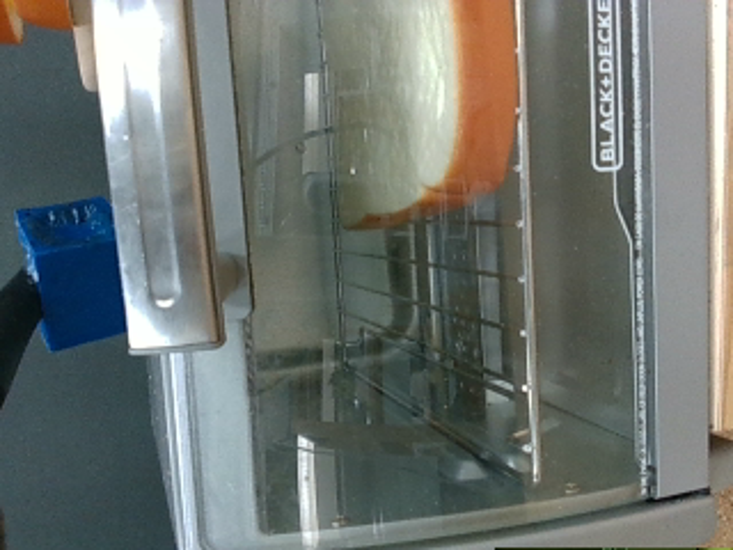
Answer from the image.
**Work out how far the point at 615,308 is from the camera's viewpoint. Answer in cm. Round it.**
24 cm.

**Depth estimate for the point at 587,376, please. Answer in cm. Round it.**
24 cm.

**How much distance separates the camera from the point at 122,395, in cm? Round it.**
64 cm.

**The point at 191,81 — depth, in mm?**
157 mm.

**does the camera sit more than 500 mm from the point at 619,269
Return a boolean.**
False

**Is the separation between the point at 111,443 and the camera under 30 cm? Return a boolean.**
False

